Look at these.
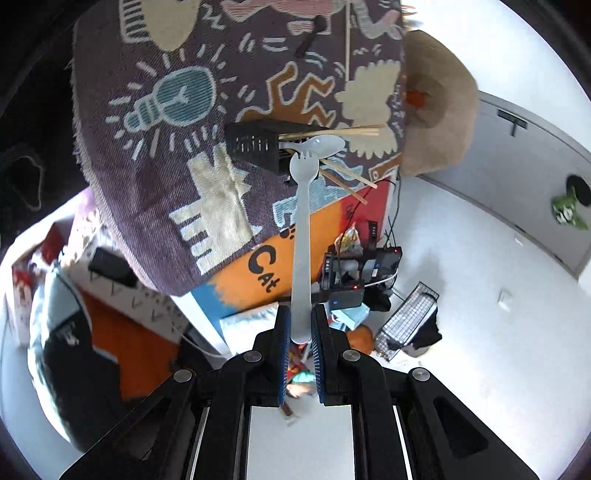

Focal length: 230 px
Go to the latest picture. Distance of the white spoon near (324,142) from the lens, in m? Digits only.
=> 0.221
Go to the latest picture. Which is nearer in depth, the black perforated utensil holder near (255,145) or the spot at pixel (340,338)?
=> spot at pixel (340,338)
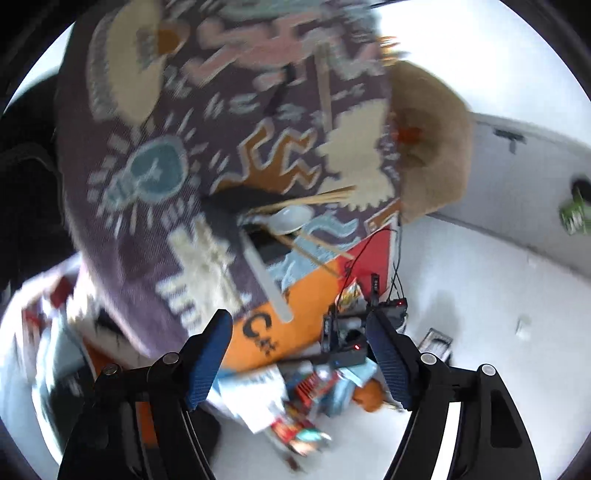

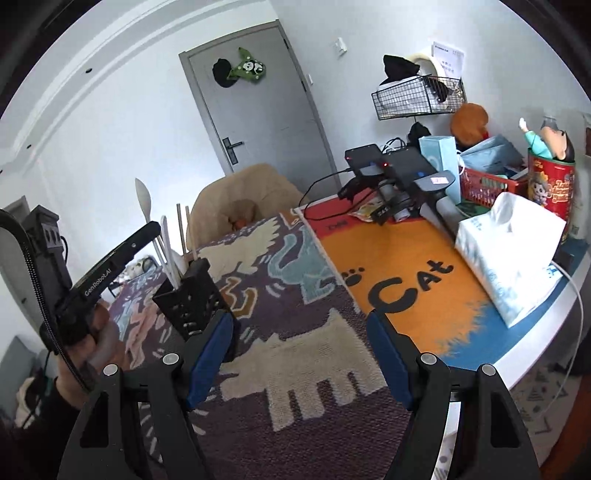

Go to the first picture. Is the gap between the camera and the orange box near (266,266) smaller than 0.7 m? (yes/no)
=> yes
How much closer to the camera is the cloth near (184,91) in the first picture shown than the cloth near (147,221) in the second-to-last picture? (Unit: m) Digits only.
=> 0.048
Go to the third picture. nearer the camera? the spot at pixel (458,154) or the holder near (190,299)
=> holder near (190,299)
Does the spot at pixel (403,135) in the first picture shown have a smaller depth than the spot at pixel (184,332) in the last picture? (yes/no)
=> no
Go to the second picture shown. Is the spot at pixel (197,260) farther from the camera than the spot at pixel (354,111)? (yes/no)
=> no
